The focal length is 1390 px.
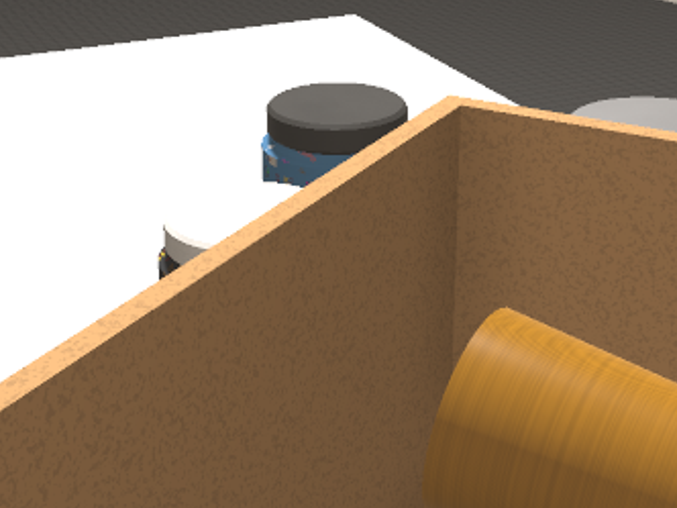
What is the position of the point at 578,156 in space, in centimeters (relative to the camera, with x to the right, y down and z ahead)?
(8.3, -3.4, 47.9)

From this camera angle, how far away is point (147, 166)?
91.5cm

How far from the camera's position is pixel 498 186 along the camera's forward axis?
0.500 metres

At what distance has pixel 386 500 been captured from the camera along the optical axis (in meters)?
0.508

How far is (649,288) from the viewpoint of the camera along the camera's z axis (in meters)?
0.485

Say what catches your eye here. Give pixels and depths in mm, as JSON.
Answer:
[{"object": "cup", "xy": [635, 474], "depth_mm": 368}]

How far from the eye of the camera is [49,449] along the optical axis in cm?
32.5

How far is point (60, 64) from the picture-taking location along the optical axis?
3.691 ft

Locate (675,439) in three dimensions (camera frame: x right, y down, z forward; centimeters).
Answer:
(9.0, 4.9, 37.0)

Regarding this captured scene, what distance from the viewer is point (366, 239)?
0.450 metres

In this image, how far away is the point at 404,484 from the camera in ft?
1.709
